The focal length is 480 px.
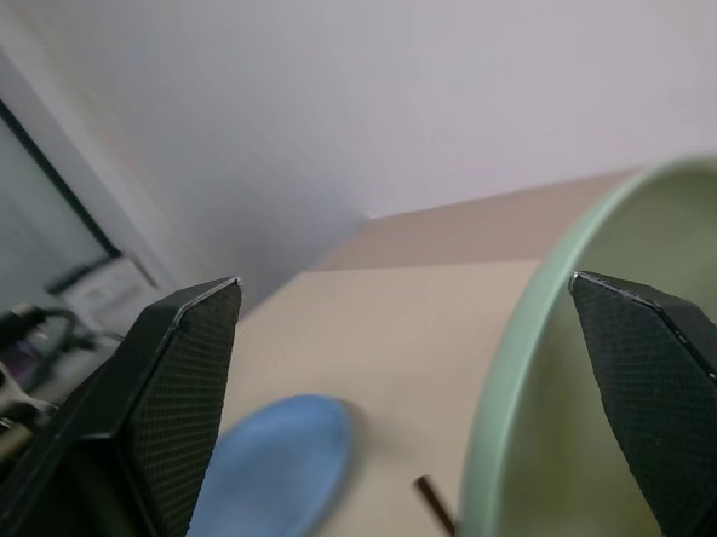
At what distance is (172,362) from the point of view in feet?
0.22

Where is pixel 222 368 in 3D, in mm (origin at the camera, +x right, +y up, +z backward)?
(-26, -19, -90)

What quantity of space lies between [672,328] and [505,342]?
29 millimetres

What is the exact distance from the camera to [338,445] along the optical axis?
38.9 cm

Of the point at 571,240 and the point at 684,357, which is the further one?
the point at 571,240

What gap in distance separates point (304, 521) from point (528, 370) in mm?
304

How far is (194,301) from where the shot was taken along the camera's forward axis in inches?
3.11

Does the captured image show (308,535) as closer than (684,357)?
No

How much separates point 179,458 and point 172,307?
0.02m

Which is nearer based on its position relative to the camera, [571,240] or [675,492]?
[675,492]

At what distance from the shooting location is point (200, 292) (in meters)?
0.09

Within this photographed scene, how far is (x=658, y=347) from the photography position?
0.07 m

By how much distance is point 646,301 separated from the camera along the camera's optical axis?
77 millimetres

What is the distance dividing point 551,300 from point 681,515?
0.04 m

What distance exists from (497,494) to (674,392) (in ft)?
0.12

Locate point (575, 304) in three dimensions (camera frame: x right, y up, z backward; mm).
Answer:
(45, -7, -98)

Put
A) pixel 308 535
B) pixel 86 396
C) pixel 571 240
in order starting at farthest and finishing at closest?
1. pixel 308 535
2. pixel 571 240
3. pixel 86 396

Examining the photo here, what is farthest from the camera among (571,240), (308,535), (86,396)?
(308,535)

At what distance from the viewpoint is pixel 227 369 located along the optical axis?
0.10 metres

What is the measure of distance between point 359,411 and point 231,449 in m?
0.13

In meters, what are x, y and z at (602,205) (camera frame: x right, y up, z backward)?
(0.057, 0.015, -0.110)

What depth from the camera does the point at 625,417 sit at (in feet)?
0.27

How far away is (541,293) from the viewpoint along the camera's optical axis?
0.310 feet
